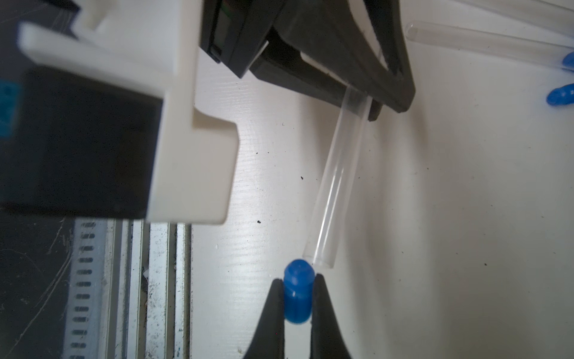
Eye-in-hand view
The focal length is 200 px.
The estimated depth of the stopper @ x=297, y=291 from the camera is 9 cm.
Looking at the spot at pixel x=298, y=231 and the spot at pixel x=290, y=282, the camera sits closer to the spot at pixel x=290, y=282.
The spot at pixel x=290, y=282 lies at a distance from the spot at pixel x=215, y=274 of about 14 cm.
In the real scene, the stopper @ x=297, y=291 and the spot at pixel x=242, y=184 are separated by 14 cm, point to point.
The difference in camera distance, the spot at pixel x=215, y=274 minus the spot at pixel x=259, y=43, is 11 cm.
